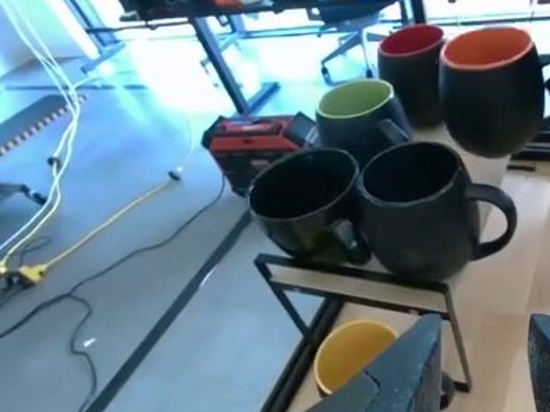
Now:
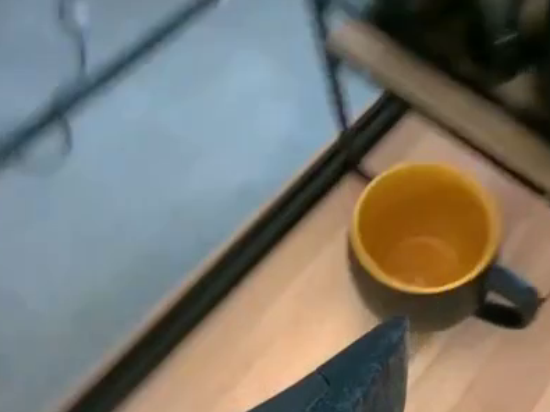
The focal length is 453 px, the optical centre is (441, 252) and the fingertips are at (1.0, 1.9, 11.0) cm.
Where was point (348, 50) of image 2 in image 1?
[284, 280]
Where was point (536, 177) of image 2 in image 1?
[403, 303]
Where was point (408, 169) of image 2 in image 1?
[342, 329]
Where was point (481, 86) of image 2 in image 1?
[357, 272]
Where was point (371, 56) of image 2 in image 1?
[298, 279]
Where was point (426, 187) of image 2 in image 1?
[356, 336]
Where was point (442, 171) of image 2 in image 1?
[361, 324]
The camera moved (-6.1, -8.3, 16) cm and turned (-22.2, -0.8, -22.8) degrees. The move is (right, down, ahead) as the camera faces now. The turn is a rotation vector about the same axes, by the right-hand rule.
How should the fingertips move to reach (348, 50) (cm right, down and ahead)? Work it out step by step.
Same point in image 1: (284, 280)
Lens distortion: small
Corrected for the turn = (284, 280) rotated by (22.2, 0.8, 22.8) degrees = (317, 35)
Disparity in x = 317 − 348 = -31 px
Pixels from centre = 317 − 441 = -124 px
Depth = (focal length × move right − pixels from centre × move ahead) ÷ disparity = (453 × (-6.1) − (-124) × 16) ÷ (-31) = (-2763.3 − (-1984)) ÷ (-31) = -779.3 ÷ (-31) = 25.1 cm
Right of the camera = (x − centre x) × depth ÷ focal length = (348 − 441) × 25.1 ÷ 453 = -5.2 cm
Down from the camera = (y − centre y) × depth ÷ focal length = (50 − 252) × 25.1 ÷ 453 = -11.2 cm
Offset = (right, down, depth) − fingertips = (-5.2, -11.2, 25.1) − (1.0, 1.9, 11.0) = (-6.2, -13.1, 14.1) cm
If I closed now, would that point be between the fingertips? no
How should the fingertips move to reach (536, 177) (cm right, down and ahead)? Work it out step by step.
Same point in image 1: (403, 303)
Lens distortion: small
Corrected for the turn = (403, 303) rotated by (22.2, 0.8, 22.8) degrees = (426, 110)
Disparity in x = 426 − 536 = -110 px
Pixels from centre = 426 − 441 = -15 px
Depth = (focal length × move right − pixels from centre × move ahead) ÷ disparity = (453 × (-6.1) − (-15) × 16) ÷ (-110) = (-2763.3 − (-240)) ÷ (-110) = -2523.3 ÷ (-110) = 22.9 cm
Right of the camera = (x − centre x) × depth ÷ focal length = (536 − 441) × 22.9 ÷ 453 = 4.8 cm
Down from the camera = (y − centre y) × depth ÷ focal length = (177 − 252) × 22.9 ÷ 453 = -3.8 cm
Offset = (right, down, depth) − fingertips = (4.8, -3.8, 22.9) − (1.0, 1.9, 11.0) = (3.8, -5.7, 11.9) cm
If I closed now, would that point be between the fingertips? no
